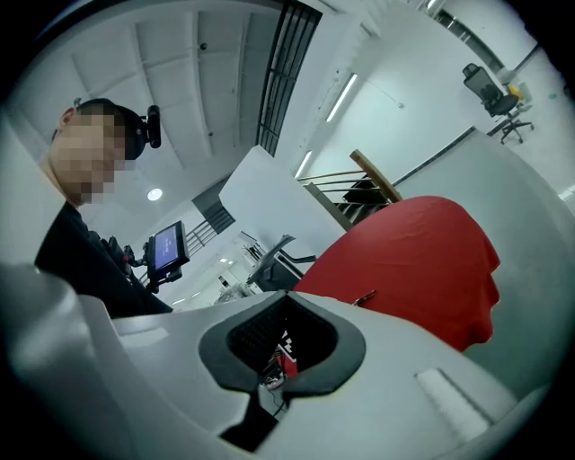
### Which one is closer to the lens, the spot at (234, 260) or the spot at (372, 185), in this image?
The spot at (372, 185), by the look of it.

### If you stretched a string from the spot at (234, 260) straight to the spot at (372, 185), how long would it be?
Looks like 16.6 ft.

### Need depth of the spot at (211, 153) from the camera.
Looks like 16.3 ft.

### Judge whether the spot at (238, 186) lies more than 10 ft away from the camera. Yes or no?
No

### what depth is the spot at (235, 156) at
Roughly 18.4 ft from the viewpoint.

